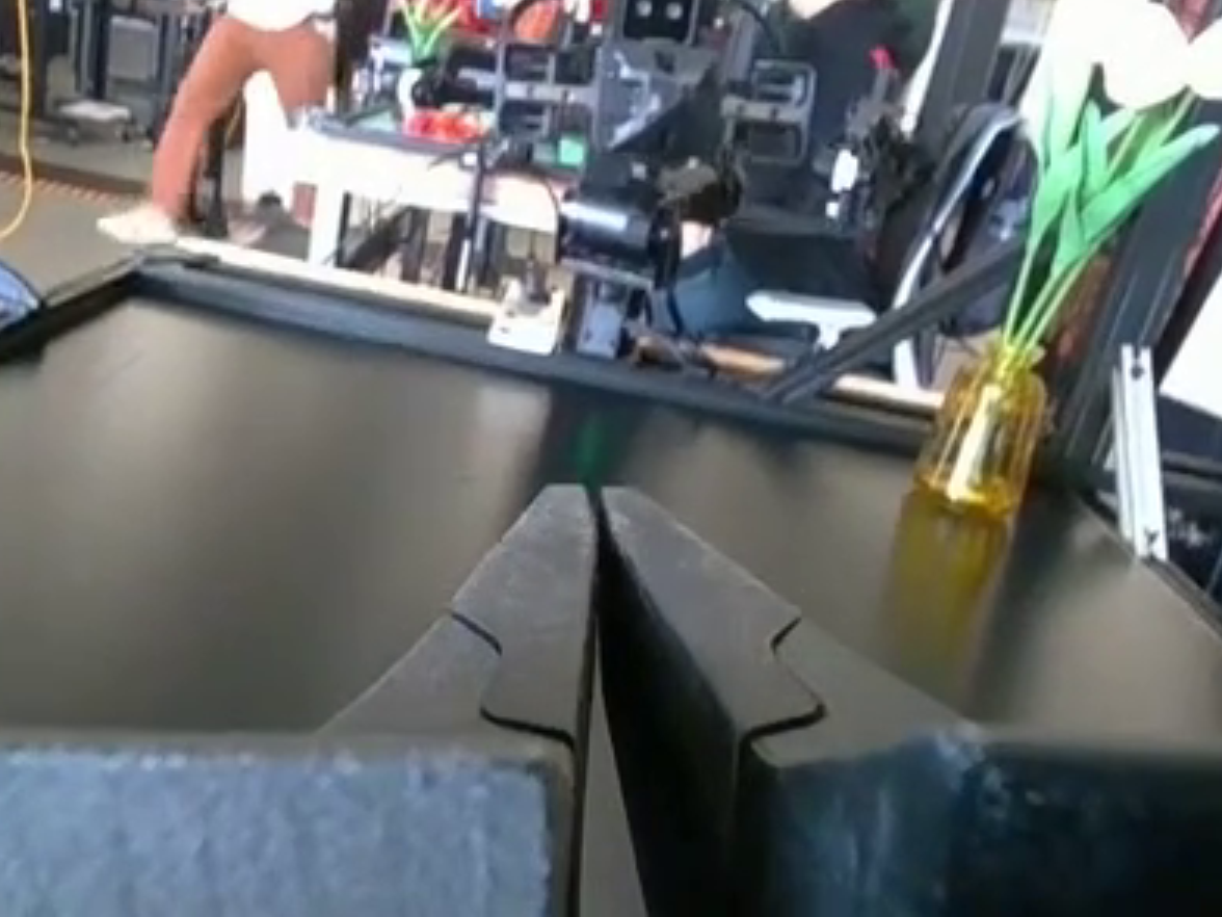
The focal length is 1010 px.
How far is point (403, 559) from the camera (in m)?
0.476
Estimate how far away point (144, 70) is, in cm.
519.9
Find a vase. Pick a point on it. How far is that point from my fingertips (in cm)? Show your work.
Where the fingertips would meet: pixel (602, 541), depth ≈ 11.0 cm
Vase: pixel (977, 460), depth ≈ 64.5 cm
Forward = object depth - fingertip depth = 64.5 - 11.0 = 53.5 cm
Right of the fingertips ≈ 29.0 cm
Down from the fingertips ≈ 4.2 cm
Straight-line distance = √(forward² + right² + down²) = √(53.5² + 29.0² + 4.2²) = 61.0 cm
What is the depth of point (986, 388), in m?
0.639
